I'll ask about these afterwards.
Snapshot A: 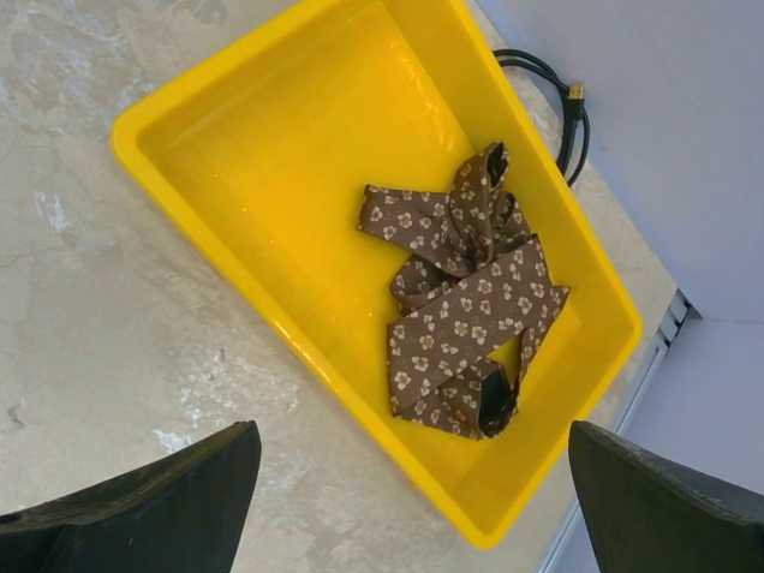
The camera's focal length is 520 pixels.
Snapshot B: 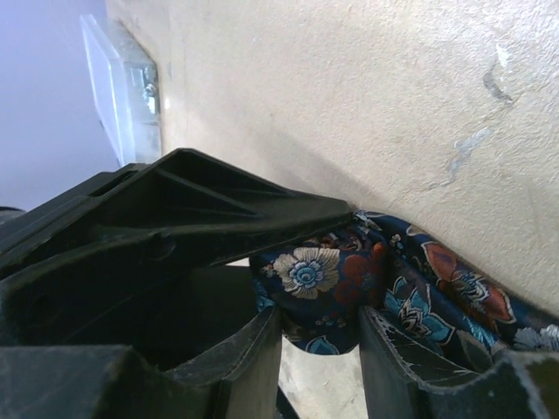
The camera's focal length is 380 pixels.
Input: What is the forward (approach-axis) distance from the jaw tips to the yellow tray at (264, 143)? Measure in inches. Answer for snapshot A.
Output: 9.8
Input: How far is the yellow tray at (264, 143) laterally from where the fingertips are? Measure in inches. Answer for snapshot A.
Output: left: 4.0
